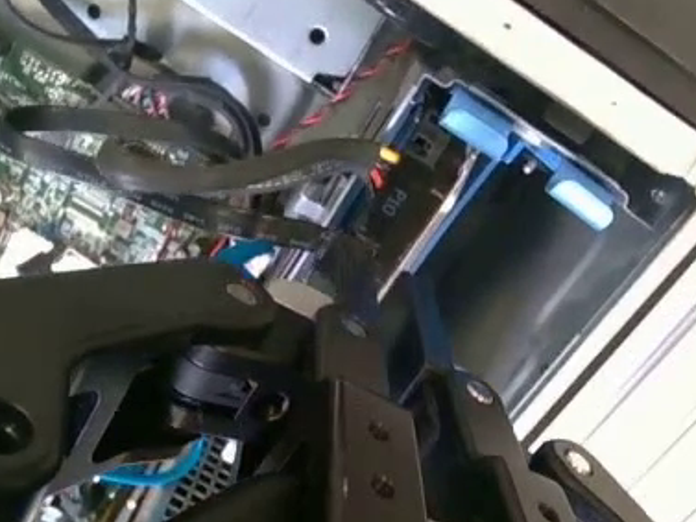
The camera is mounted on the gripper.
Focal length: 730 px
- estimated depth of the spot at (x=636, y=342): 14.0 in
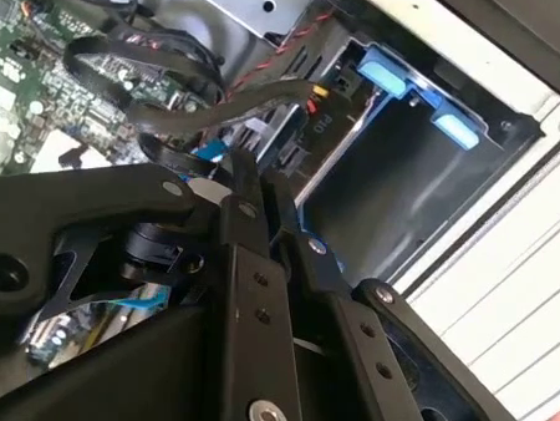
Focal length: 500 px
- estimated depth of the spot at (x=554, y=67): 5.9 in
